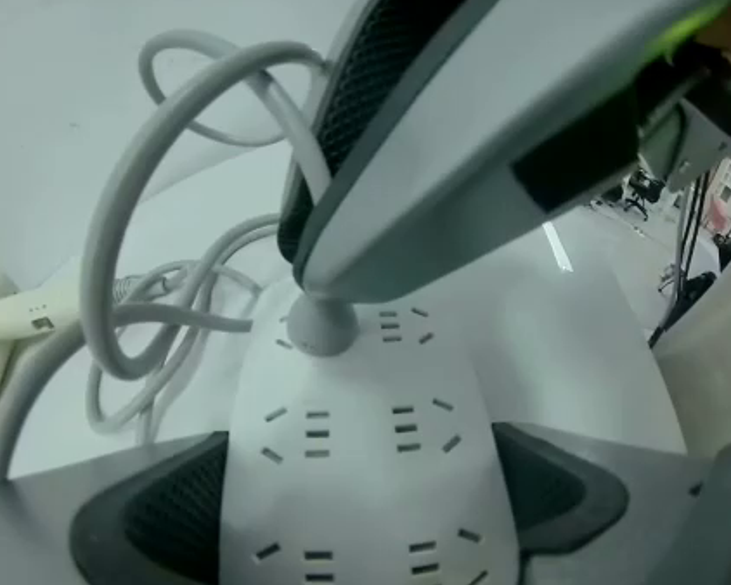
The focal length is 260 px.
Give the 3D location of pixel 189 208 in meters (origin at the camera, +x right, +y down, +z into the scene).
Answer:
(-0.194, -0.096, 0.253)

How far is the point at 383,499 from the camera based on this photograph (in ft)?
0.219

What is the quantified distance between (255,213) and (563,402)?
0.929 ft

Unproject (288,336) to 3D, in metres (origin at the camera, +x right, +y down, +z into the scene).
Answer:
(-0.031, 0.018, 0.103)

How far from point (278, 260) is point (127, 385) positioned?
12.7 cm

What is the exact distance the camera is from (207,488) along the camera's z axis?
6.5 centimetres

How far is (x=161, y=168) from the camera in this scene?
292 mm

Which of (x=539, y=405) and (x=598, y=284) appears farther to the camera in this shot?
(x=598, y=284)

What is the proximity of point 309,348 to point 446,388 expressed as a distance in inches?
2.17

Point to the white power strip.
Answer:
(364, 561)

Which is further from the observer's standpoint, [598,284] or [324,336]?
[598,284]

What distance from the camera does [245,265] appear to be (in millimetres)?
183

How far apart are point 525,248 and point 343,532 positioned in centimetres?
24.0

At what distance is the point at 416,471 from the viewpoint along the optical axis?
7.3 centimetres

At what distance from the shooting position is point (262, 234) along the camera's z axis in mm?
212

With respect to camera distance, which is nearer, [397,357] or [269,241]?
[397,357]

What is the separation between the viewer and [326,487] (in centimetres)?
6.9

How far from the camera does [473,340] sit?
0.468ft
